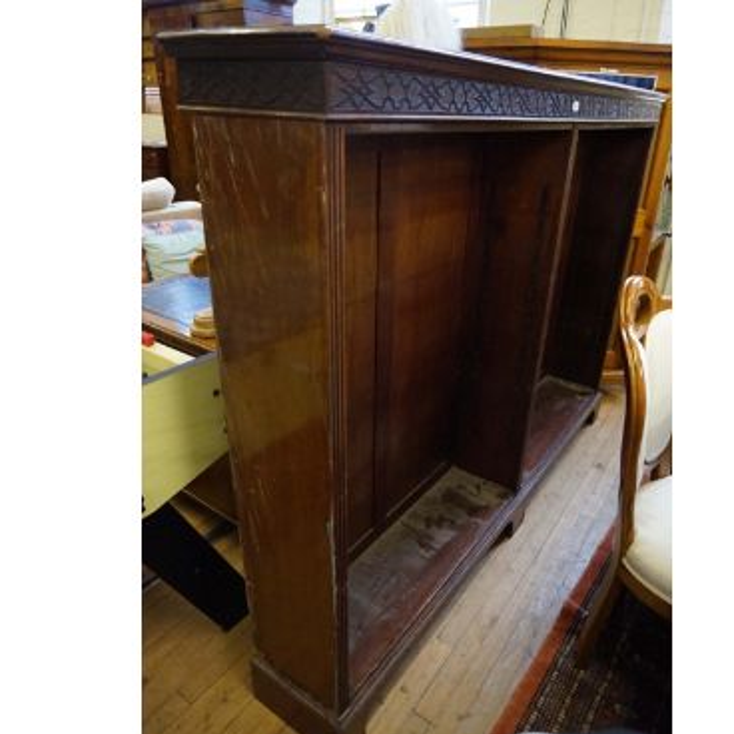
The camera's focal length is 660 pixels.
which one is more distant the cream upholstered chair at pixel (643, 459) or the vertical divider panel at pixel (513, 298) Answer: The vertical divider panel, I'd say.
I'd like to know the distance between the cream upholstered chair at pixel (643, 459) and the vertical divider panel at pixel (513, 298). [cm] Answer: Around 58.4 cm.
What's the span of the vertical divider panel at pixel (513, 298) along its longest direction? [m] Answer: Somewhere around 0.936 m.
